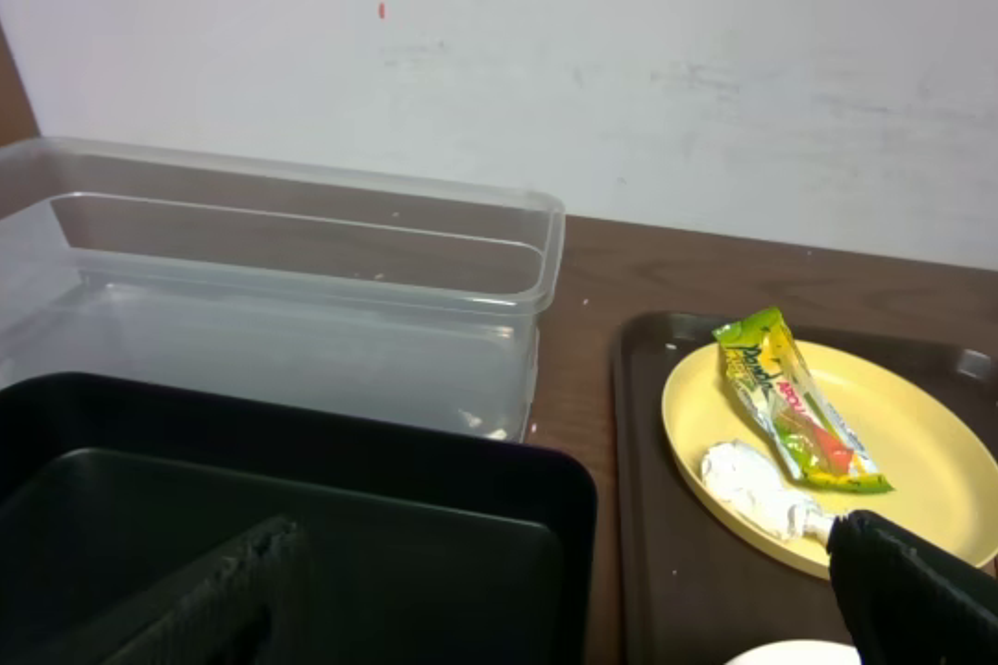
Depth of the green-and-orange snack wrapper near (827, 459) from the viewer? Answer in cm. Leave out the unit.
32.3
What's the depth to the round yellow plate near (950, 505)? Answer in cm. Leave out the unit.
31.9
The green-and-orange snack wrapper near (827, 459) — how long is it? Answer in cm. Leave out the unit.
12.1
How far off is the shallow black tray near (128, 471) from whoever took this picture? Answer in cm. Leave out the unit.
28.4
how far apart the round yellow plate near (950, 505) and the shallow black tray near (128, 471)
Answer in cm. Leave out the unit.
41.8
